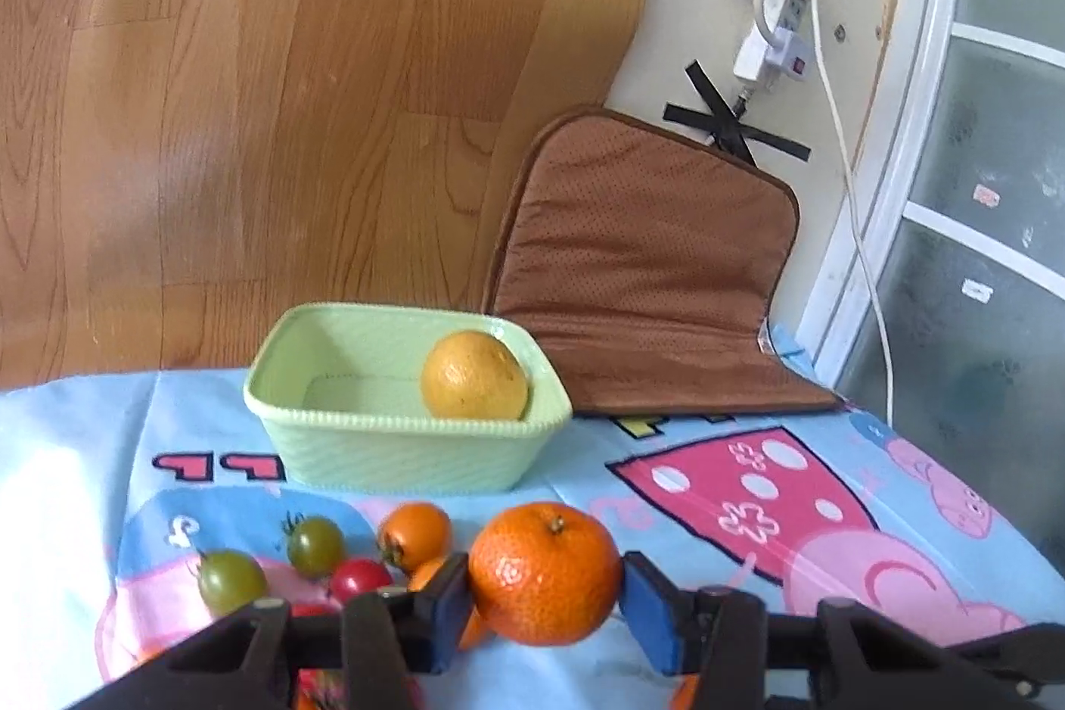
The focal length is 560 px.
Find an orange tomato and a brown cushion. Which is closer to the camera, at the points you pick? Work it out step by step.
Orange tomato: at (416, 534), depth ≈ 23.6 cm
Brown cushion: at (643, 250), depth ≈ 52.4 cm
Compare the depths: 23.6 < 52.4
Answer: orange tomato
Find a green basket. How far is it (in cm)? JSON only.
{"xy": [332, 383], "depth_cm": 37.7}
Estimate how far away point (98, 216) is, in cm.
29.0
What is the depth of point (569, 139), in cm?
43.0
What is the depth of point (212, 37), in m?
0.257
